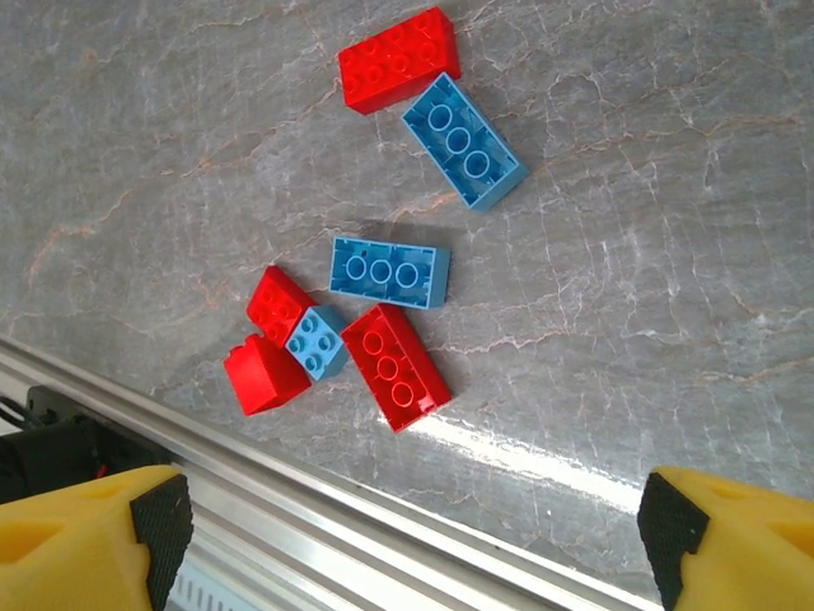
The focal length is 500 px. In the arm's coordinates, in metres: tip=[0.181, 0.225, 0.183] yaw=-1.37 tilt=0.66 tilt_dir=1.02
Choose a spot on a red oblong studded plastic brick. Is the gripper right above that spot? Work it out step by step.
Red oblong studded plastic brick: pixel (277, 304)
Going straight down, the gripper lands at: (586, 367)
Gap right in the picture ≈ -0.178 m
Gap up in the picture ≈ 0.030 m
Picture right, in the arm's axes = (cos(yaw), sin(yaw)) = (cos(-1.37), sin(-1.37)) = (0.199, -0.980)
Picture up, in the arm's axes = (-sin(yaw), cos(yaw)) = (0.980, 0.199)
Move = gap right · picture right + gap up · picture up = -0.178 · (0.199, -0.980) + 0.030 · (0.980, 0.199) = (-0.006, 0.180) m
Target = tip + move = (0.181, 0.225) + (-0.006, 0.180) = (0.175, 0.405) m
Distance to move = √((-0.006)² + 0.180²) = 0.180 m
Lined up (within 0.02 m)? 0.180 ≥ 0.02, so no
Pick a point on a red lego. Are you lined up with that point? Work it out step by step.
Red lego: pixel (391, 66)
Going straight down, the gripper lands at: (586, 367)
Gap right in the picture ≈ -0.095 m
Gap up in the picture ≈ 0.157 m
Picture right, in the arm's axes = (cos(yaw), sin(yaw)) = (cos(-1.37), sin(-1.37)) = (0.199, -0.980)
Picture up, in the arm's axes = (-sin(yaw), cos(yaw)) = (0.980, 0.199)
Move = gap right · picture right + gap up · picture up = -0.095 · (0.199, -0.980) + 0.157 · (0.980, 0.199) = (0.135, 0.124) m
Target = tip + move = (0.181, 0.225) + (0.135, 0.124) = (0.316, 0.349) m
Distance to move = √(0.135² + 0.124²) = 0.183 m
Lined up (within 0.02 m)? 0.183 ≥ 0.02, so no
